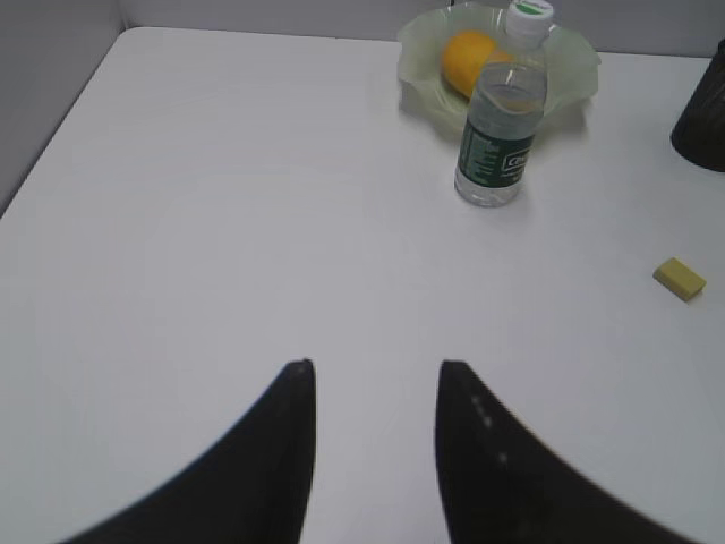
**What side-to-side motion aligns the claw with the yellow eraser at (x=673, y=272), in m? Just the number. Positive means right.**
0.242

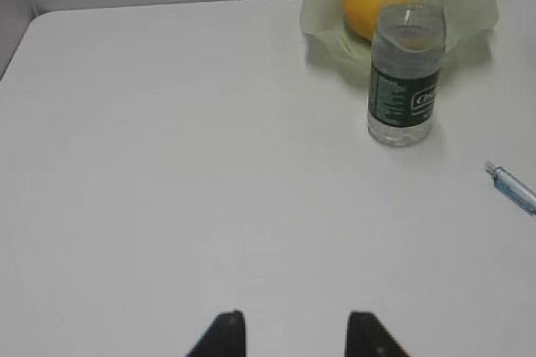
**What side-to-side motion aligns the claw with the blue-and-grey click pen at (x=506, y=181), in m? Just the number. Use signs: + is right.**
0.183

